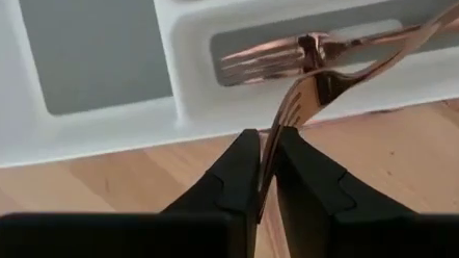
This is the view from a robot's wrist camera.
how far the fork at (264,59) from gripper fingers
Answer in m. 0.091 m
